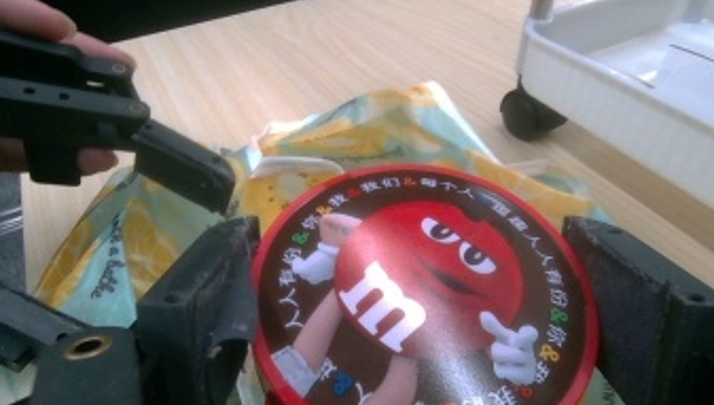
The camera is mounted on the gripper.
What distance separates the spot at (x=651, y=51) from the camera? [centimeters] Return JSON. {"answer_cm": 31.4}
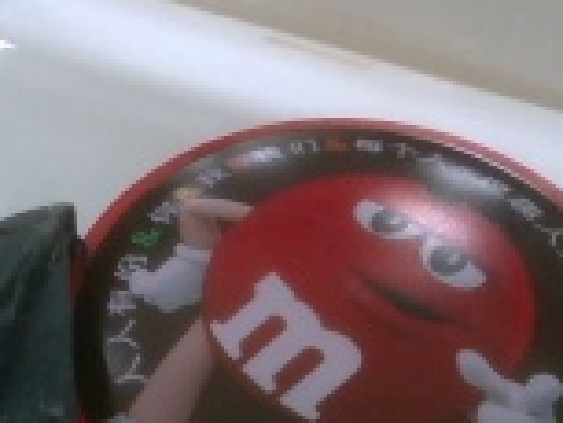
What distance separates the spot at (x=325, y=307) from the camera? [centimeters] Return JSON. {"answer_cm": 8.5}
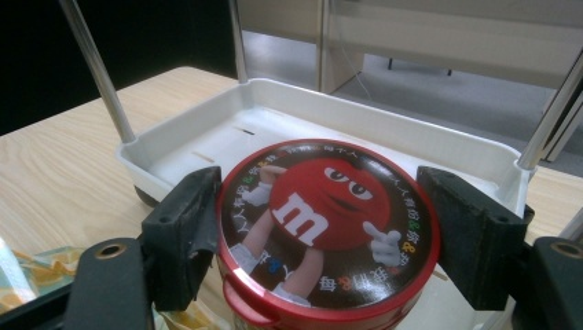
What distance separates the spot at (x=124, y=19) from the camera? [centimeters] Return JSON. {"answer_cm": 93.8}
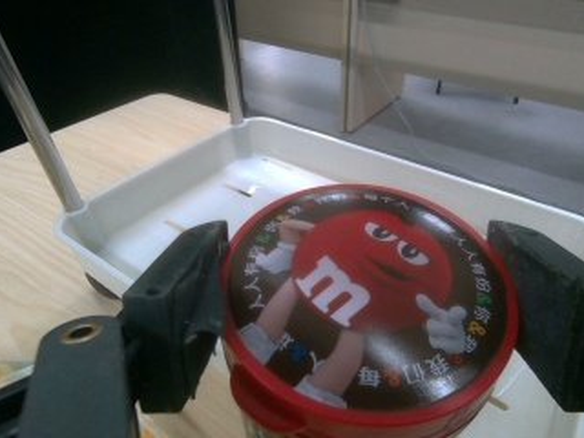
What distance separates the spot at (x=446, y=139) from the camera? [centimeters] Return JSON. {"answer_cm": 172.6}
